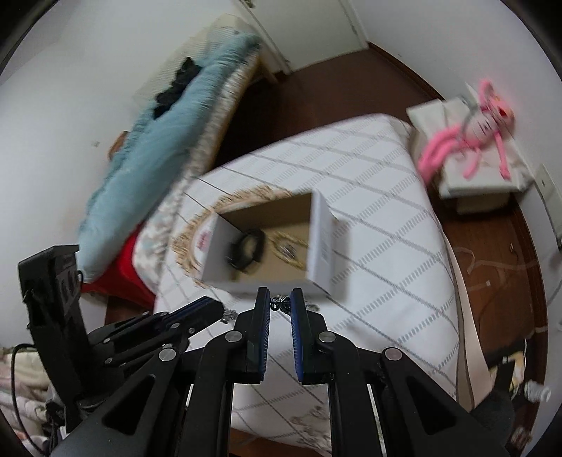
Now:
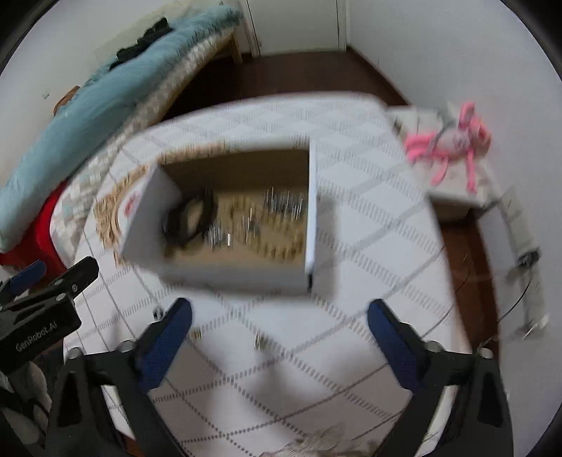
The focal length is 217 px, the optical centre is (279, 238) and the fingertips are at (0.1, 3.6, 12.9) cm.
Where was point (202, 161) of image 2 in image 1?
[248, 209]
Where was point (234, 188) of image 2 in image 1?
[275, 225]
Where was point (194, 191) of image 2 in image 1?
[247, 230]
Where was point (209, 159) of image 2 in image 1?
[252, 207]
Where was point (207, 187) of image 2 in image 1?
[256, 226]
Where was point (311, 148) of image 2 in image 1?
[314, 195]
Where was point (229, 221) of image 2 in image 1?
[274, 249]
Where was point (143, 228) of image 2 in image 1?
[215, 258]
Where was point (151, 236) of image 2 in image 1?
[222, 263]
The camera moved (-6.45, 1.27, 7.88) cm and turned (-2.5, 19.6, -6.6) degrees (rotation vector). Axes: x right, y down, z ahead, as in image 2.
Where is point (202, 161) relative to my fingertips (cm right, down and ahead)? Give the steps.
Match in image 1: (248, 209)
Lens distortion: too large to triangulate
Depth ≈ 21.1 cm
Right of the camera ≈ -8.2 cm
Down from the camera ≈ -8.2 cm
From the fingertips = (right, down, depth) − fingertips = (-8.2, -8.2, 21.1) − (0.1, 3.6, 12.9) = (-8.3, -11.8, 8.2) cm
If I closed now, would that point be between the fingertips? no
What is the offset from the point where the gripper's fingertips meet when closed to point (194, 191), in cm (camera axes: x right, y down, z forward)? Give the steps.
Match in image 1: (247, 230)
Lens distortion: too large to triangulate
Depth ≈ 25.6 cm
Right of the camera ≈ -10.8 cm
Down from the camera ≈ -6.0 cm
From the fingertips = (right, down, depth) − fingertips = (-10.8, -6.0, 25.6) − (0.1, 3.6, 12.9) = (-10.9, -9.6, 12.7) cm
If I closed now, would that point be between the fingertips? no
